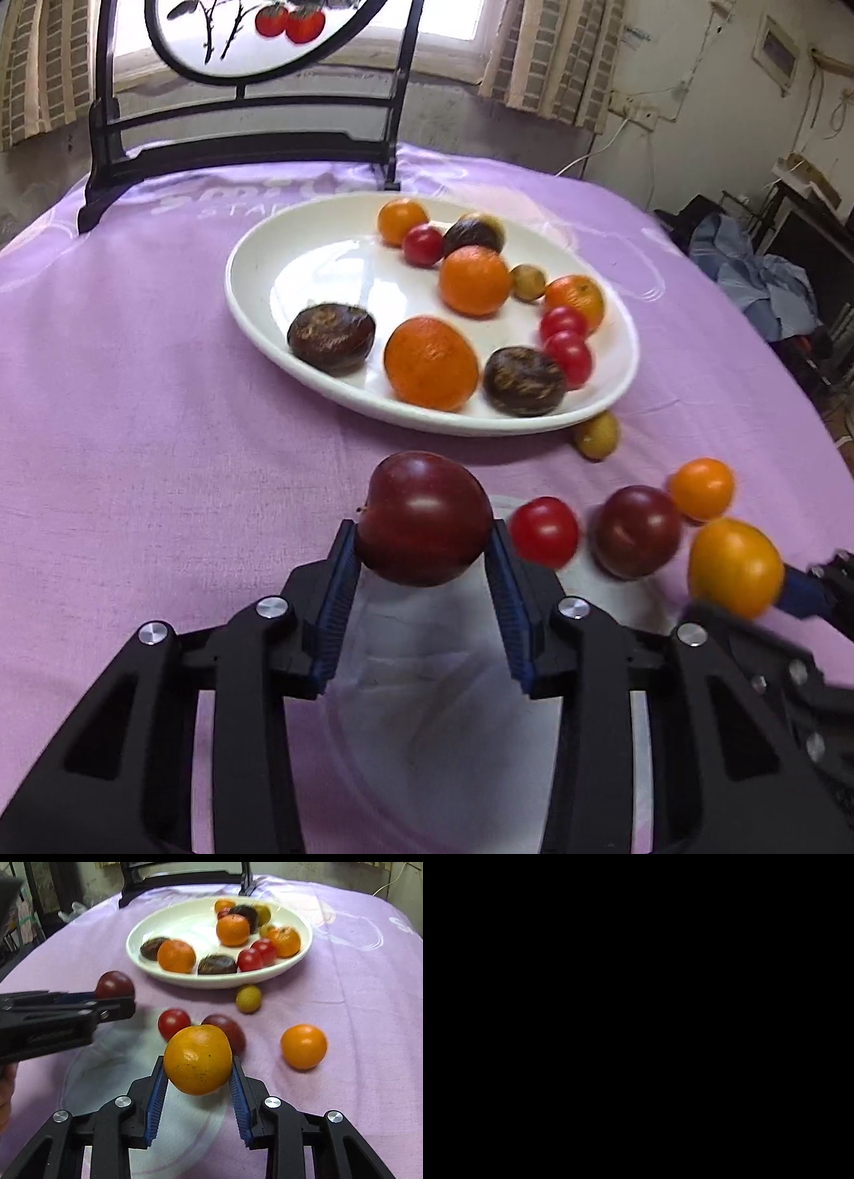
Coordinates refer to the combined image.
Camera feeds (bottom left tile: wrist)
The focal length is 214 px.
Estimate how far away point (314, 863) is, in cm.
74.6
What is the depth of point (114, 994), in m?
0.170
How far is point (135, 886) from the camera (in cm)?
54.6
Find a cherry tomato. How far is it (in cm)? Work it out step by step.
Location: (174, 1022)
Edge pixels: (159, 1031), (185, 1012)
Size in the image = √((185 - 159)² + (1031 - 1012)²) = 32 px
True size ≈ 2.9 cm
Depth = focal length · true size / size in the image = 214 · 2.9 / 32 = 19.4 cm
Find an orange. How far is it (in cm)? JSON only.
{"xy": [198, 1060], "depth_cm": 9.7}
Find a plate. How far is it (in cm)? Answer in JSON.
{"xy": [163, 918], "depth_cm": 34.2}
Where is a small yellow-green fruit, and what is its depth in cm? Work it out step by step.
Location: (248, 998)
Edge pixels: (249, 985), (249, 1014)
Size in the image = 1014 - 985 = 29 px
True size ≈ 2.7 cm
Depth = focal length · true size / size in the image = 214 · 2.7 / 29 = 19.9 cm
